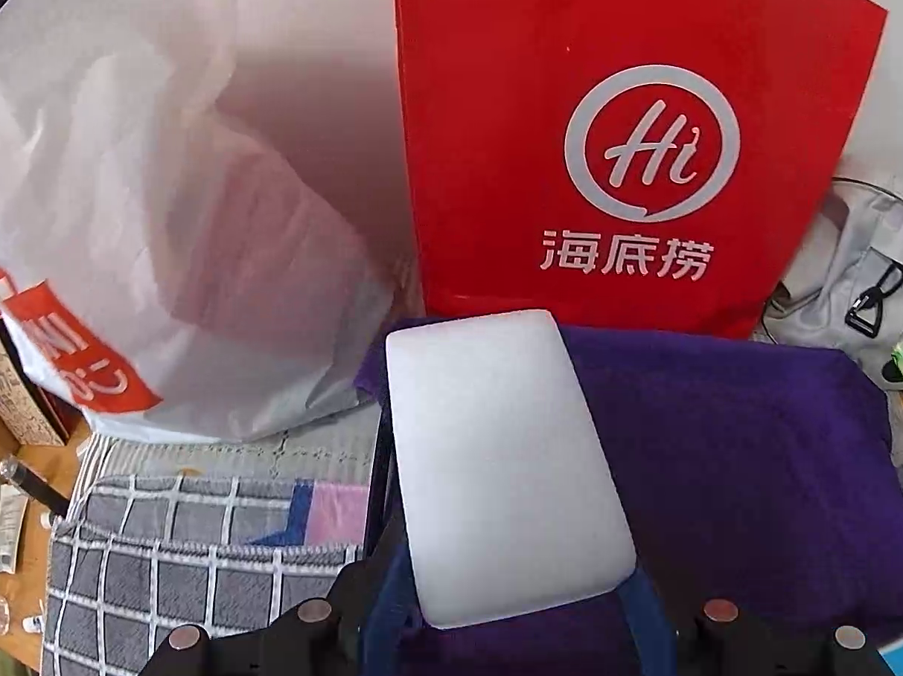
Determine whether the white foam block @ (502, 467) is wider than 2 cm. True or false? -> True.
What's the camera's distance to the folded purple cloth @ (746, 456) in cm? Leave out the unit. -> 26.6
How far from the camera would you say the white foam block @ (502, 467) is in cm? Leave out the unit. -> 10.4
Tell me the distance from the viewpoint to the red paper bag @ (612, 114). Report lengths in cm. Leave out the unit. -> 16.4
